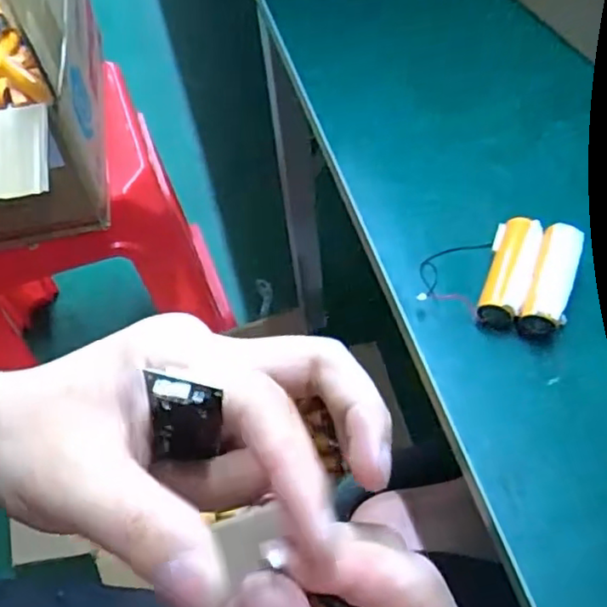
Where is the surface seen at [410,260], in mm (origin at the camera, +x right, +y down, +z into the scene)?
(70, -28, 415)

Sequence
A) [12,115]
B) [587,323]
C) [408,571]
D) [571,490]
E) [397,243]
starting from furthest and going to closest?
[12,115], [397,243], [587,323], [571,490], [408,571]

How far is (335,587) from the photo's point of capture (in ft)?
0.59

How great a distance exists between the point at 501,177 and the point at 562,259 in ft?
0.32

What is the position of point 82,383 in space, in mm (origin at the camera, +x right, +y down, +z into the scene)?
(-71, 26, 203)

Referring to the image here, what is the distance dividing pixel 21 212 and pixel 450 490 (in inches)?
19.32

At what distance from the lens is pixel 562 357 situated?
0.36 m

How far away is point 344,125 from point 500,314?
20.8cm

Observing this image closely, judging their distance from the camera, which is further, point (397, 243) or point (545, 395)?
point (397, 243)

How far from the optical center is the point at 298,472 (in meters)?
0.18

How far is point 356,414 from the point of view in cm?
20.5

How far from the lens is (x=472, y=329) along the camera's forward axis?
38.2cm

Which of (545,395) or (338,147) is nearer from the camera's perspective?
(545,395)

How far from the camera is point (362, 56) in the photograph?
54.2 centimetres

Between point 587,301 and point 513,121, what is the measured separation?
16.4cm

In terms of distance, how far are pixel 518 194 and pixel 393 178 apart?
0.288ft

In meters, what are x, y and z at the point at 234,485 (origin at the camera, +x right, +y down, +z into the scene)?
(-0.025, 0.065, 0.224)

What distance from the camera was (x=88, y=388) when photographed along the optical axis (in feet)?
0.66

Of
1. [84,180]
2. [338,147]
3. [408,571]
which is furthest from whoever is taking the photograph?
[84,180]

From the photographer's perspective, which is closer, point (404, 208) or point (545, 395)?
point (545, 395)

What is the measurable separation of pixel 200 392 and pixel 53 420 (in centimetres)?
5.4

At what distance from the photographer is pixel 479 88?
0.50 metres

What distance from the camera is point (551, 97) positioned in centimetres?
48.4
